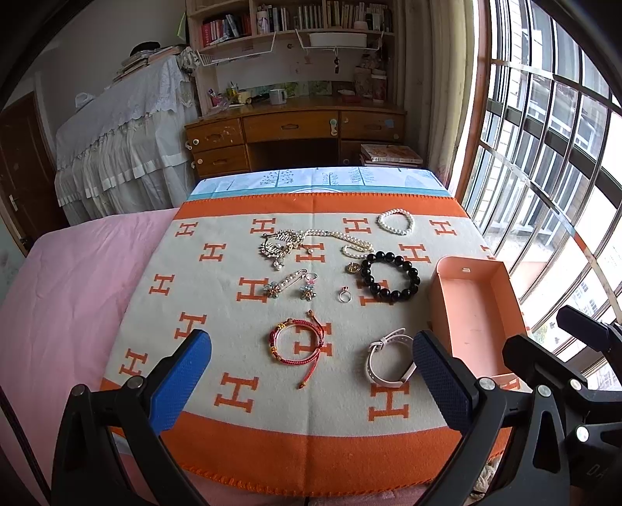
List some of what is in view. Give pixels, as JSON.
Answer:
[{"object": "black bead bracelet", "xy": [391, 276]}, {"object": "small ring", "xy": [345, 296]}, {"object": "red cord bracelet", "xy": [297, 342]}, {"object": "pearl necklace", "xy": [342, 239]}, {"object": "pearl bracelet", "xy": [395, 222]}]

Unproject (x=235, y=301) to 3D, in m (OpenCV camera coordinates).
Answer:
(-0.107, 0.054, 0.331)

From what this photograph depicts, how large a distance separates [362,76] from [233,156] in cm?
95.3

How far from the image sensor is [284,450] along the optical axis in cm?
19.3

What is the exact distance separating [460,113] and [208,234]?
0.83m

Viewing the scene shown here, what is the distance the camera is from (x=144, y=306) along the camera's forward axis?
1.083 ft

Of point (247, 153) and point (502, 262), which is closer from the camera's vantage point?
point (502, 262)

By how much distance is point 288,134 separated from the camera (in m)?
1.10

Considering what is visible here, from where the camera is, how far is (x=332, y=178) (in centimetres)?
56.6

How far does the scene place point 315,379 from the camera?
0.25 m

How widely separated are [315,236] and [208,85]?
4.921ft

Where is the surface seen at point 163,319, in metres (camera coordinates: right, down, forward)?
(-0.225, 0.085, 0.312)

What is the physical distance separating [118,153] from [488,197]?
203.9 centimetres

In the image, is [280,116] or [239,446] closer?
[239,446]

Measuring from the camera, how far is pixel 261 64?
1.18 meters

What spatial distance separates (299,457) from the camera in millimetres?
188

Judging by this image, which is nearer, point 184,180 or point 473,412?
point 473,412

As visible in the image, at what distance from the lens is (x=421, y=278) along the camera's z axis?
337 millimetres
